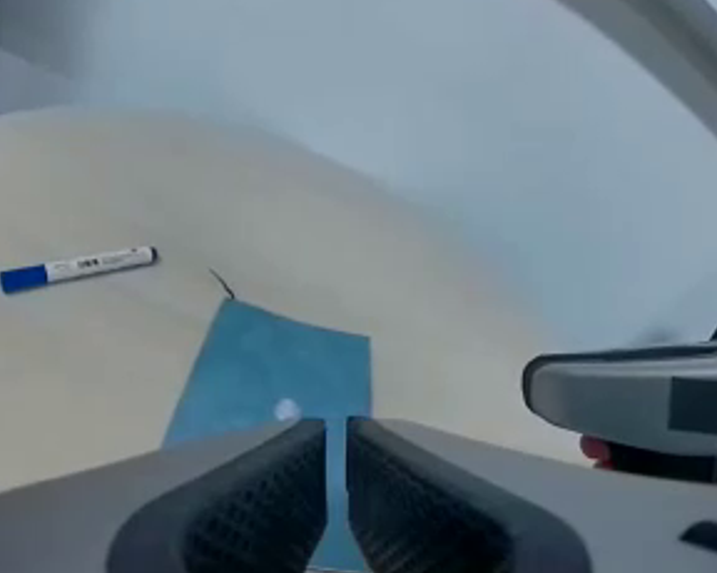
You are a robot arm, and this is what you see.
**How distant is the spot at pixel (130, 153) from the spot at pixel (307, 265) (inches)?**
Looks like 13.4 inches.

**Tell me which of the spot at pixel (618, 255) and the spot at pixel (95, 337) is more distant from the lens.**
The spot at pixel (618, 255) is further.

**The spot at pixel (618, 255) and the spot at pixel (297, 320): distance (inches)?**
About 42.4 inches.

